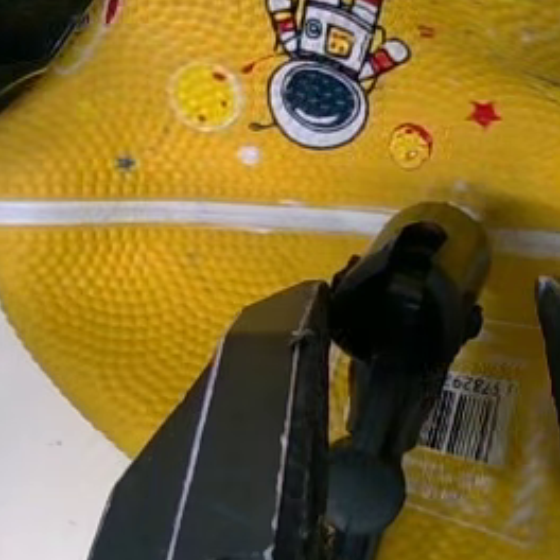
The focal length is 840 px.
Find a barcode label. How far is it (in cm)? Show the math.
Pixel: (467, 425)
Edge pixels: (460, 457), (480, 375)
Apparent size = sqrt((480 - 460)^2 + (457 - 375)^2) = 84 px
True size ≈ 1.3 cm
Depth = focal length * true size / apparent size = 840 * 1.3 / 84 = 13.0 cm
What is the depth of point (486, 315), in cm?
13.0
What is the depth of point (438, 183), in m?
0.133
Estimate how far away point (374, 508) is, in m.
0.100
